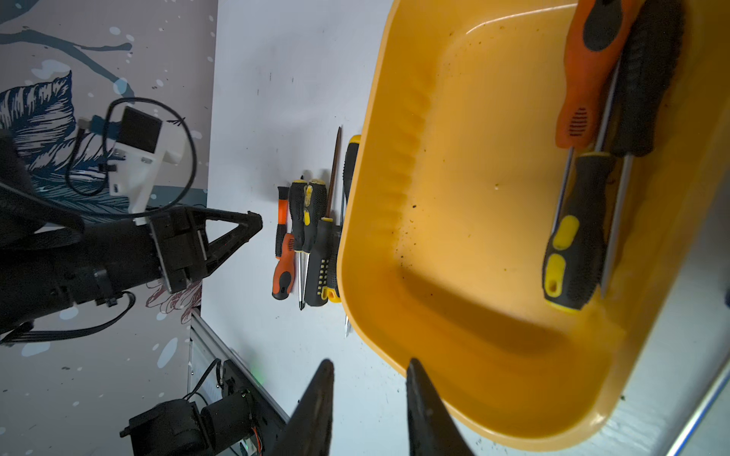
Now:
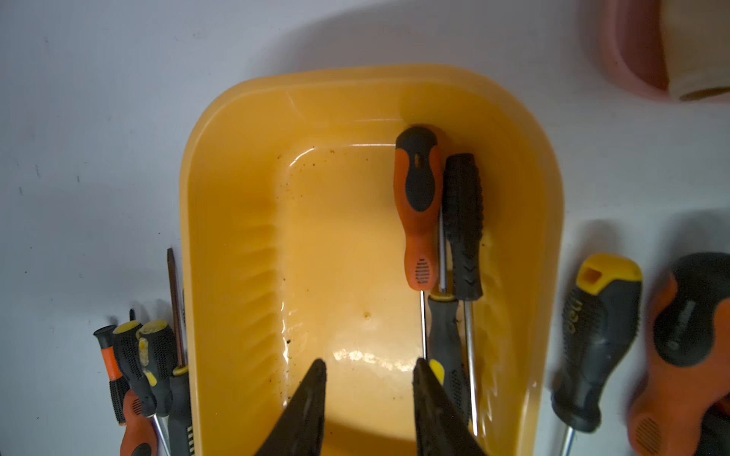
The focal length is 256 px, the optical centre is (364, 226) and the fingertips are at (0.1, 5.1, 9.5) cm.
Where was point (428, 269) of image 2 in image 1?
[586, 120]
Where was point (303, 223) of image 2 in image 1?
[456, 100]
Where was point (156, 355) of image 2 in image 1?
[314, 202]
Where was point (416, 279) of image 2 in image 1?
[568, 132]
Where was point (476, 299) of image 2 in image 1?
[640, 155]
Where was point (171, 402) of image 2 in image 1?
[314, 241]
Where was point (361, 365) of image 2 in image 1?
[478, 233]
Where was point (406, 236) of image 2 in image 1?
[567, 89]
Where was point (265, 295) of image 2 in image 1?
[408, 159]
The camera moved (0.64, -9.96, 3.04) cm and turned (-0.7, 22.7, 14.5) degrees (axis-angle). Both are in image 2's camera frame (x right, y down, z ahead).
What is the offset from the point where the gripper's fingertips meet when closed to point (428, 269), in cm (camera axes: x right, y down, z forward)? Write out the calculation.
Same point in image 1: (586, 120)
Lens distortion: small
Without the rotation = (586, 120) rotated by (0.7, -22.7, -14.5) degrees = (424, 106)
Shift in y = 106 - 269 = -163 px
Pixels from centre = 106 - 226 = -120 px
Depth = (focal length * move down - pixels from centre * move ahead) / shift = (256 * (-9.96) - (-120) * 3.04) / (-163) = (-2549.76 - (-364.8)) / (-163) = -2184.96 / (-163) = 13.4 cm
Right of the camera ~ 3.3 cm
Down from the camera ~ 2.1 cm
Offset = (right, down, depth) - fingertips = (3.3, 2.1, 13.4) - (0.1, 5.1, 9.5) = (3.2, -3.0, 3.9) cm
Would the fingertips close on that exact spot? no
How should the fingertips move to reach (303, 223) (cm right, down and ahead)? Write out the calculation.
Same point in image 1: (456, 100)
Lens distortion: small
Without the rotation = (456, 100) rotated by (0.7, -22.7, -14.5) degrees = (319, 95)
Shift in y = 95 - 223 = -128 px
Pixels from centre = 95 - 226 = -131 px
Depth = (focal length * move down - pixels from centre * move ahead) / shift = (256 * (-9.96) - (-131) * 3.04) / (-128) = (-2549.76 - (-398.24)) / (-128) = -2151.52 / (-128) = 16.8 cm
Right of the camera = (x - centre x) * depth / focal length = (303 - 364) * 16.8 / 256 = -4.0 cm
Down from the camera = (y - centre y) * depth / focal length = (223 - 226) * 16.8 / 256 = -0.2 cm
Offset = (right, down, depth) - fingertips = (-4.0, -0.2, 16.8) - (0.1, 5.1, 9.5) = (-4.1, -5.3, 7.3) cm
Would the fingertips close on that exact spot? no
